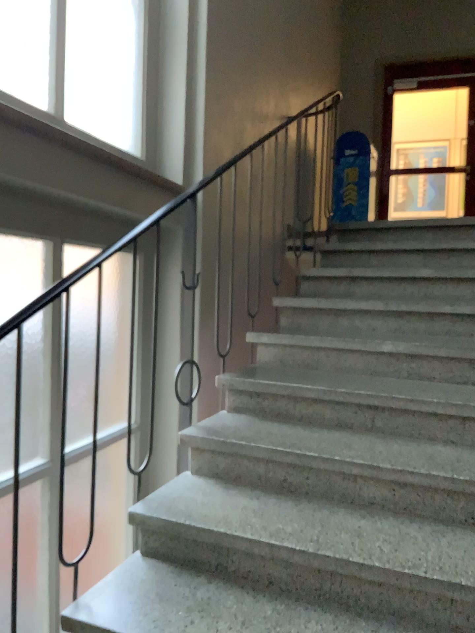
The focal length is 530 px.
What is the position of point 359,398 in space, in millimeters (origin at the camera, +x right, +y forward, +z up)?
(456, 1988, -330)

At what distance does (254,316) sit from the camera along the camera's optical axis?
2.82m

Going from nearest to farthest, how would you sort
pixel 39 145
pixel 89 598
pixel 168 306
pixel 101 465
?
pixel 89 598
pixel 39 145
pixel 101 465
pixel 168 306

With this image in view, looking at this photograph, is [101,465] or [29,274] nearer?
[29,274]

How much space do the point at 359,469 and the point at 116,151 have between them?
1.45m

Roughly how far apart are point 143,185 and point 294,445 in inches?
47.0

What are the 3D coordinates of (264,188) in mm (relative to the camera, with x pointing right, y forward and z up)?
(155, 2934, 670)

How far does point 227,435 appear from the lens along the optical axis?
193 cm

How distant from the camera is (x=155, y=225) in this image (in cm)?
193

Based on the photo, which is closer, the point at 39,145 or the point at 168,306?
the point at 39,145

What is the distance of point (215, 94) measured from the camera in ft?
9.27

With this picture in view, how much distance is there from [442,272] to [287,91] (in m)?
2.11

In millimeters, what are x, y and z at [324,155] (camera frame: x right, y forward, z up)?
(660, 4020, 1160)

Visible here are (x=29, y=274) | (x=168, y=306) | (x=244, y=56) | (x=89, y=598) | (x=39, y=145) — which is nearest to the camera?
(x=89, y=598)

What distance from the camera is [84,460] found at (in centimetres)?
214

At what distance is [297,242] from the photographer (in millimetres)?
3217

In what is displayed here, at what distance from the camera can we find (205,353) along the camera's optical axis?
286 centimetres

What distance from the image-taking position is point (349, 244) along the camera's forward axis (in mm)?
3248

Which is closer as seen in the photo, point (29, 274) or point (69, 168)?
point (69, 168)

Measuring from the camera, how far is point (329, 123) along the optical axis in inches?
160

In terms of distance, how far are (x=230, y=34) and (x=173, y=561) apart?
2693 millimetres

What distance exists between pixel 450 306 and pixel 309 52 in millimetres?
3239

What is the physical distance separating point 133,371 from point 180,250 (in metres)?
1.00
